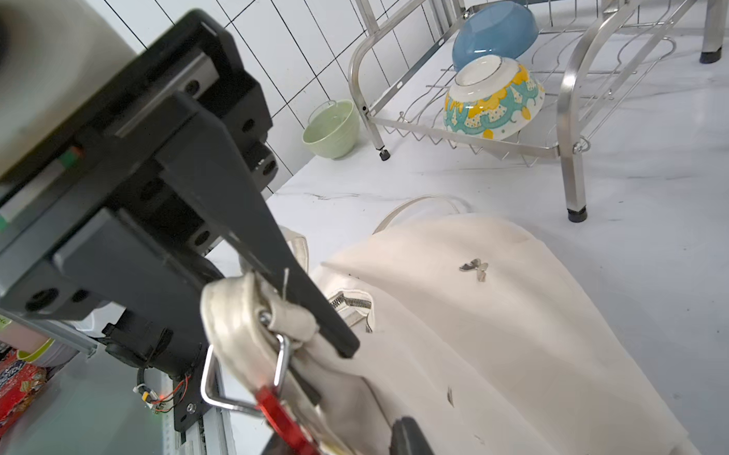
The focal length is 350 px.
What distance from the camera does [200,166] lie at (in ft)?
0.313

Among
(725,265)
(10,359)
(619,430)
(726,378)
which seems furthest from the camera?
(10,359)

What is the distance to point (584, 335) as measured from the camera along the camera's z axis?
253mm

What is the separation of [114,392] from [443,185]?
0.634m

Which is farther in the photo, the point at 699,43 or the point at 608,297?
the point at 699,43

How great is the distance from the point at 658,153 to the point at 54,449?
943 millimetres

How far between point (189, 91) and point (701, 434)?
34.0 cm

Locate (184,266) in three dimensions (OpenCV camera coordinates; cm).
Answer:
(-5.0, 1.0, 9.4)

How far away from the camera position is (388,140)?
2.044 feet

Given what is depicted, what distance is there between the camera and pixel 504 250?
1.047ft

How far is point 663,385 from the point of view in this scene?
254 millimetres

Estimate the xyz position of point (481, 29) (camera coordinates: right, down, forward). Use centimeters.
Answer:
(15.8, -25.2, 49.4)

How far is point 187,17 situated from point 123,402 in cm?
64.2

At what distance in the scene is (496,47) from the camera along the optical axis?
48.3 cm

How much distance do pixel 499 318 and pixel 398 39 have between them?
0.682 meters

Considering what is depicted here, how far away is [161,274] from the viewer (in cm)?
9.0

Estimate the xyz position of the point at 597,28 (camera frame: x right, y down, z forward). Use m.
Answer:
(0.176, -0.140, 0.279)

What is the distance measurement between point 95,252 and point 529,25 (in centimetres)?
55.0

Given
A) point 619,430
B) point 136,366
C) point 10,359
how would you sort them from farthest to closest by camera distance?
point 10,359 → point 136,366 → point 619,430

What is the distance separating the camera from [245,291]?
91 millimetres

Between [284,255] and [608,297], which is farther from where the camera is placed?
[608,297]

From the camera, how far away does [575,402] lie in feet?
0.738

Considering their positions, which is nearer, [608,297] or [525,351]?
[525,351]
